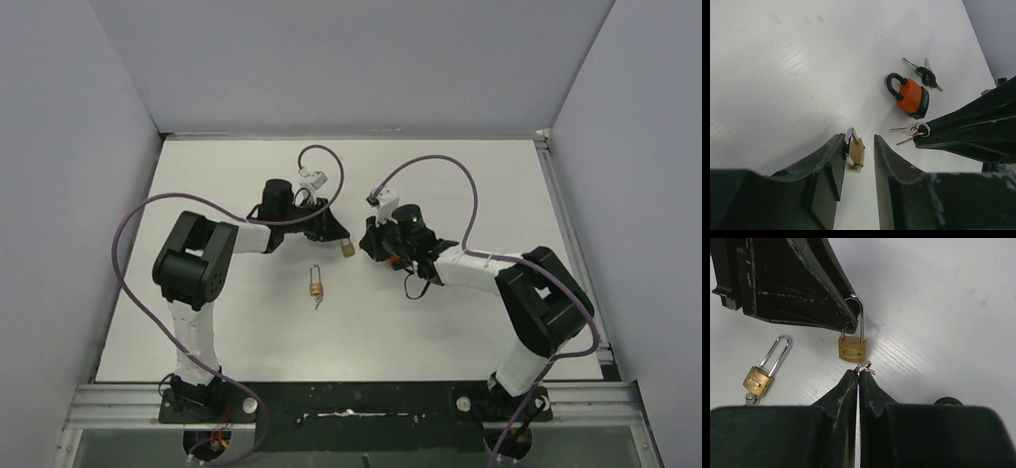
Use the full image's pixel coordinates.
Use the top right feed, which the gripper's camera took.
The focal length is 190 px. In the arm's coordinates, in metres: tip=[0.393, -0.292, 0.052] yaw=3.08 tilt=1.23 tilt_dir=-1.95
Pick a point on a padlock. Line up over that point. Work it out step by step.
Padlock: at (855, 152)
Where the gripper would land: (831, 140)
Error right in the image: about 0.015 m
Error up in the image: about -0.012 m
Image right, in the arm's axes = (cos(yaw), sin(yaw)) = (cos(3.08), sin(3.08)) = (-0.998, 0.062)
Image up, in the arm's axes = (-sin(yaw), cos(yaw)) = (-0.062, -0.998)
Move = error right * image right + error up * image up = 0.015 * (-0.998, 0.062) + (-0.012) * (-0.062, -0.998) = (-0.014, 0.013) m
Target = tip + move = (0.393, -0.292) + (-0.014, 0.013) = (0.379, -0.279) m
Distance to move = sqrt((-0.014)^2 + 0.013^2) = 0.019 m
Already lined up (within 0.02 m)? 0.019 < 0.02, so yes
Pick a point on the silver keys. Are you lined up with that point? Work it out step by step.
Silver keys: at (907, 130)
Where the gripper would land: (831, 140)
Error right in the image: about 0.047 m
Error up in the image: about 0.009 m
Image right, in the arm's axes = (cos(yaw), sin(yaw)) = (cos(3.08), sin(3.08)) = (-0.998, 0.062)
Image up, in the arm's axes = (-sin(yaw), cos(yaw)) = (-0.062, -0.998)
Move = error right * image right + error up * image up = 0.047 * (-0.998, 0.062) + 0.009 * (-0.062, -0.998) = (-0.047, -0.006) m
Target = tip + move = (0.393, -0.292) + (-0.047, -0.006) = (0.346, -0.298) m
Distance to move = sqrt((-0.047)^2 + (-0.006)^2) = 0.047 m
Lined up (within 0.02 m)? 0.047 >= 0.02, so no
